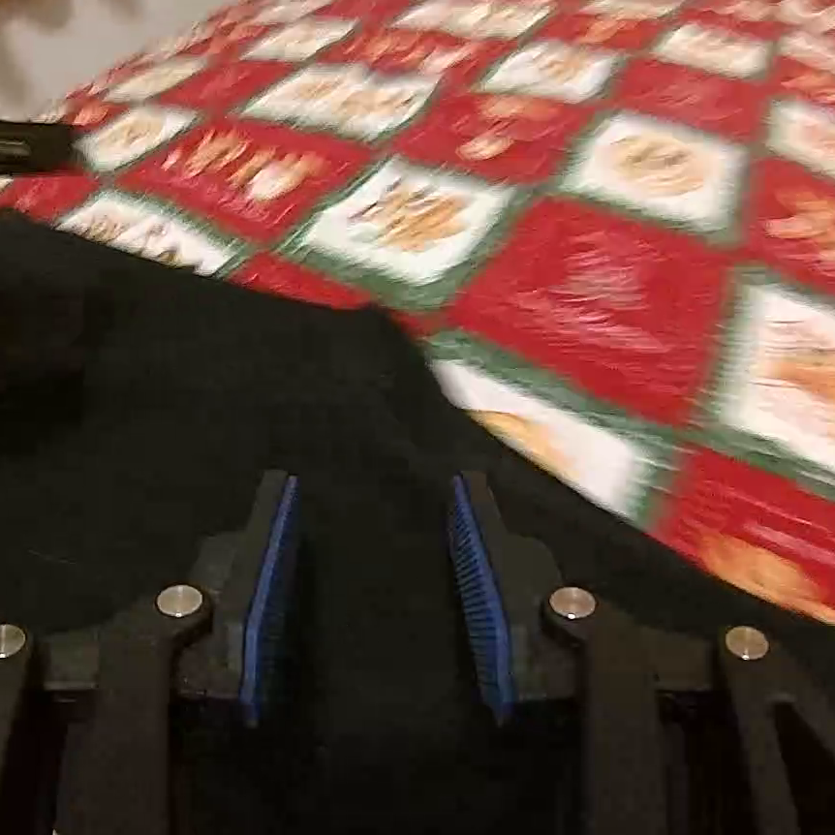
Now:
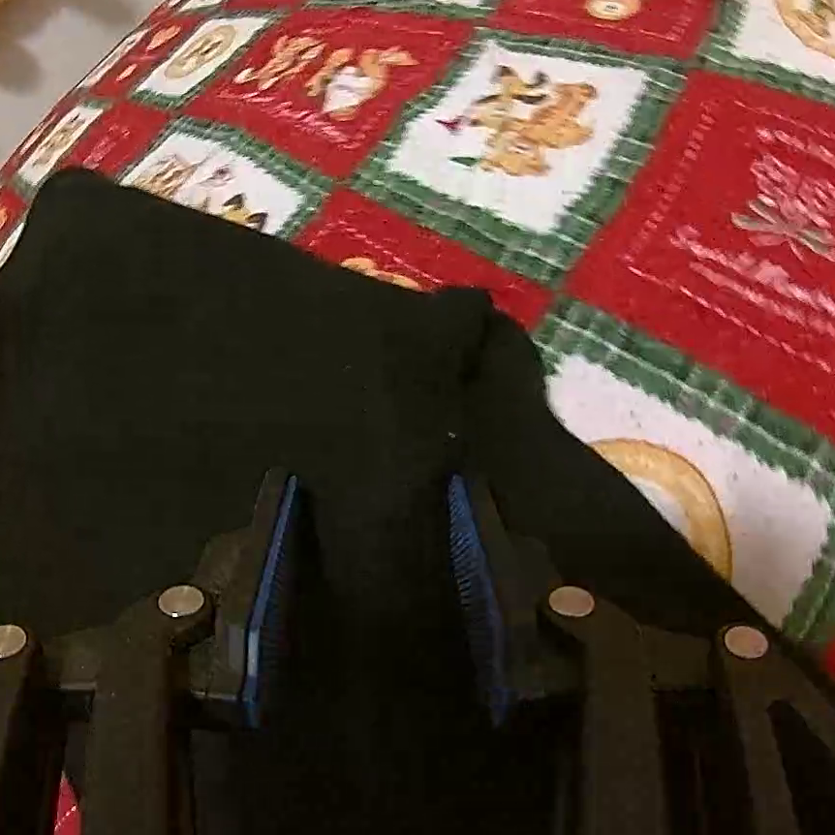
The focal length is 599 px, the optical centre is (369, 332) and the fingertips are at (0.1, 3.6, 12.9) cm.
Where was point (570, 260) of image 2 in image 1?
[443, 305]
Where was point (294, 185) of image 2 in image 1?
[221, 247]
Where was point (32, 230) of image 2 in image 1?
out of view
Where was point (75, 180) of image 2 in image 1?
[10, 217]
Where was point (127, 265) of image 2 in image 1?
[82, 286]
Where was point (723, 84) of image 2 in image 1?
[560, 205]
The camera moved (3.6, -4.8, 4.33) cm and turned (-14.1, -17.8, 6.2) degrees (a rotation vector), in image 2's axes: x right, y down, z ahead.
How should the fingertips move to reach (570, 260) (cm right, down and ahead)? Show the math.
Same point in image 1: (443, 305)
Lens distortion: small
With the camera's turn undone = (443, 305) rotated by (14.1, 17.8, -6.2) degrees = (643, 121)
Shift in y = 121 − 260 = -139 px
Pixels from centre = 121 − 332 = -211 px
Depth = (focal length × move down − pixels from centre × move ahead) / shift = (599 × (-4.8) − (-211) × 4.33) / (-139) = (-2875.2 − (-913.63)) / (-139) = -1961.57 / (-139) = 14.1 cm
Right of the camera ≈ 5.0 cm
Down from the camera ≈ -1.8 cm
Offset = (right, down, depth) − fingertips = (5.0, -1.8, 14.1) − (0.1, 3.6, 12.9) = (4.9, -5.4, 1.2) cm
Between the fingers? no
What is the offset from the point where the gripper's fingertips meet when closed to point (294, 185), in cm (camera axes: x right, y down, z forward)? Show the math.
Same point in image 1: (221, 247)
Lens distortion: small
With the camera's turn undone = (221, 247) rotated by (14.1, 17.8, -6.2) degrees = (390, 100)
Shift in x = 390 − 294 = 96 px
Pixels from centre = 390 − 369 = 21 px
Depth = (focal length × move right − pixels from centre × move ahead) / shift = (599 × 3.6 − 21 × 4.33) / 96 = (2156.4 − 90.93) / 96 = 2065.47 / 96 = 21.5 cm
Right of the camera = (x − centre x) × depth / focal length = (294 − 369) × 21.5 / 599 = -2.7 cm
Down from the camera = (y − centre y) × depth / focal length = (185 − 332) × 21.5 / 599 = -5.3 cm
Offset = (right, down, depth) − fingertips = (-2.7, -5.3, 21.5) − (0.1, 3.6, 12.9) = (-2.8, -8.9, 8.6) cm
Between the fingers? no
